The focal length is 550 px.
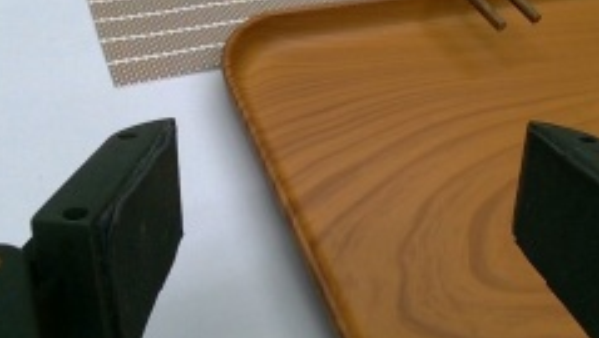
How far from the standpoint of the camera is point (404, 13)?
0.24 metres

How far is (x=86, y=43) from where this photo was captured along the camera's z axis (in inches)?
8.13

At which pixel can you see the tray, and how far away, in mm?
[484, 108], 214 mm

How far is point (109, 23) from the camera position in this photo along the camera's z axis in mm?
216

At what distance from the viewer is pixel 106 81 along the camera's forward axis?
7.81 inches

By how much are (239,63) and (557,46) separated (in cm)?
15.1

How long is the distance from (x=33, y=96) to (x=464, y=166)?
0.15m

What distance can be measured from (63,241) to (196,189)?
0.11 metres

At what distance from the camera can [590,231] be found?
8.5 centimetres

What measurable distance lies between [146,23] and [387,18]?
0.335ft

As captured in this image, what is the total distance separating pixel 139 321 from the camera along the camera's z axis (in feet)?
0.27

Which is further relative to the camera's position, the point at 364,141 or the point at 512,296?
the point at 364,141

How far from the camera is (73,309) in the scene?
0.07 metres

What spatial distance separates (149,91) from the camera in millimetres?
201

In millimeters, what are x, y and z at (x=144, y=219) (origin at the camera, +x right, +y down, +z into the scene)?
(-24, 8, 85)

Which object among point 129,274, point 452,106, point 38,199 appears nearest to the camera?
point 129,274

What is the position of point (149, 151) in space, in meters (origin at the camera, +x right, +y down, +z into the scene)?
(-0.025, -0.003, 0.091)

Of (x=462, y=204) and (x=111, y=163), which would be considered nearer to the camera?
(x=111, y=163)
